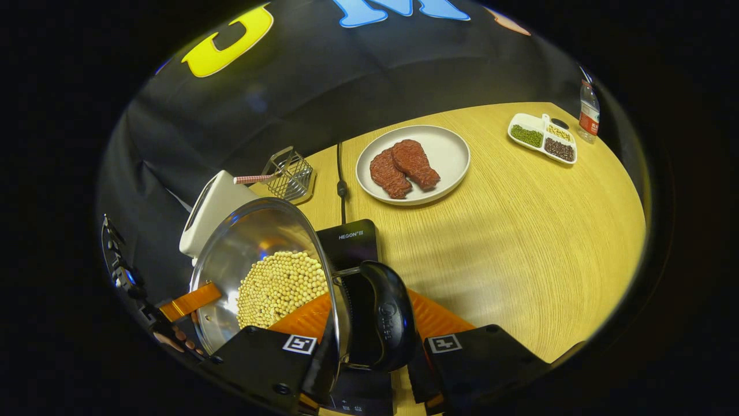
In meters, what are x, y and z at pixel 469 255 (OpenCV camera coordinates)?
(0.126, 0.062, 0.205)

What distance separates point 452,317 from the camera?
8.4cm

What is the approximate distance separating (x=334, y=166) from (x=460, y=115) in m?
0.356

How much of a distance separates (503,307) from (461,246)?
109 millimetres

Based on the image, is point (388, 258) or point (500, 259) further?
point (388, 258)

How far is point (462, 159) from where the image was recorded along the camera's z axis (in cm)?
27.5

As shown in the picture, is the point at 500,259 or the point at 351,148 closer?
the point at 500,259

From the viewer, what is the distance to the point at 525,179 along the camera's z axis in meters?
0.220

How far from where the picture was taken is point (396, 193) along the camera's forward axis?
28.3 cm

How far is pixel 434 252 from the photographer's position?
228mm

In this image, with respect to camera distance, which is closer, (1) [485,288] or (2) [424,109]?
(1) [485,288]

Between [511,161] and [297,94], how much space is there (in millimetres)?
506

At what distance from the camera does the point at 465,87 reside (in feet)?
1.093

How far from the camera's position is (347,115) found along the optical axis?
420 millimetres

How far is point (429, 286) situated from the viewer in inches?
8.06

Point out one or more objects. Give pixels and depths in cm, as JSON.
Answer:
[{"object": "flat black cooktop", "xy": [355, 242], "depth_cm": 21.9}]

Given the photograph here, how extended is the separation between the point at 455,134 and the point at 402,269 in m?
0.281

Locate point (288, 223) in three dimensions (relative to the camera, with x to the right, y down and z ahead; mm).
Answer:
(-89, 13, 187)
